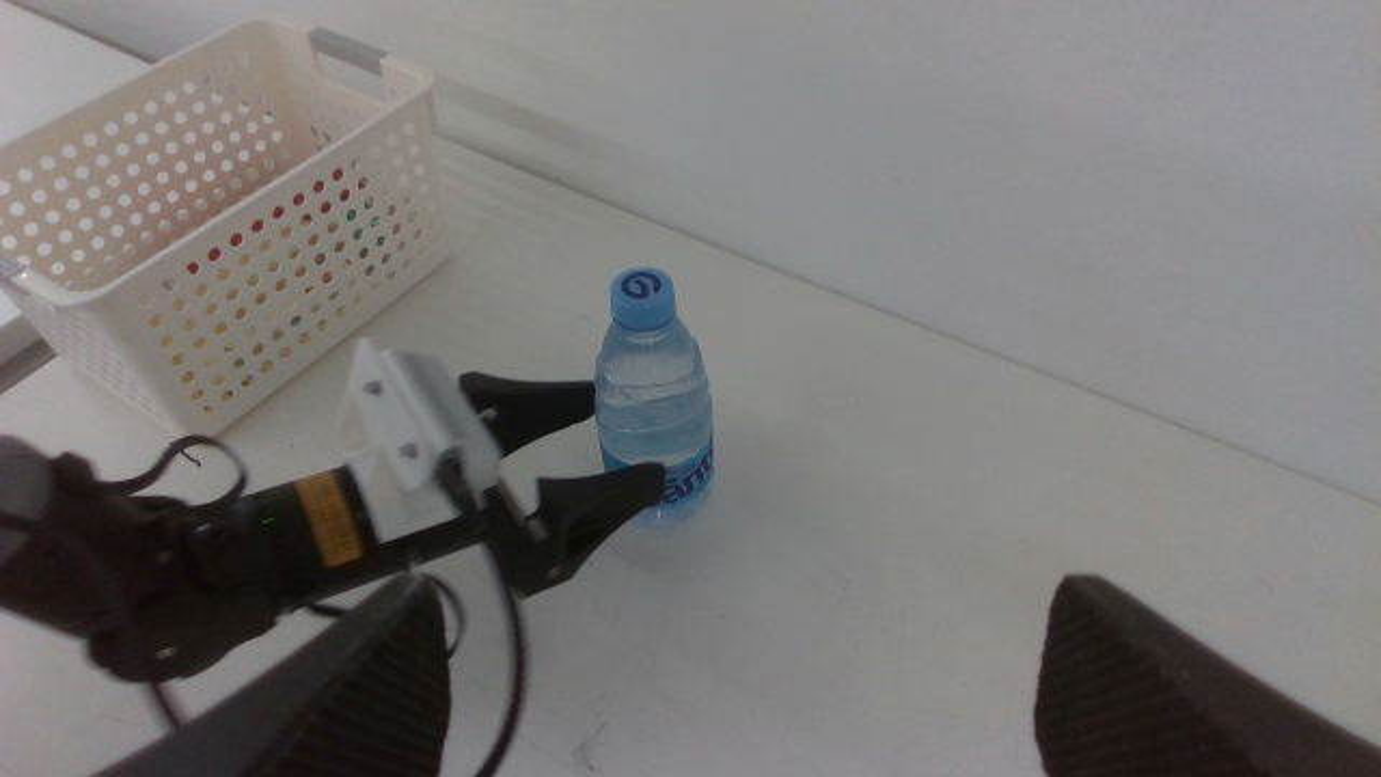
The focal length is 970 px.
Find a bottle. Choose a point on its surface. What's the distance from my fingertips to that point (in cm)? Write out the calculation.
Where the fingertips would meet: pixel (744, 647), depth: about 11.9 cm
Bottle: pixel (654, 400), depth: about 49.9 cm
Forward = object depth - fingertip depth = 49.9 - 11.9 = 38.0 cm
Right of the fingertips: about -2.5 cm
Down from the fingertips: about -2.5 cm
Total distance = sqrt(forward^2 + right^2 + down^2) = sqrt(38.0^2 + (-2.5)^2 + (-2.5)^2) = 38.2 cm
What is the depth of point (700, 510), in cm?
59.0
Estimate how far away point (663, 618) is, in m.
0.541
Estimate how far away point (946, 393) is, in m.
0.653
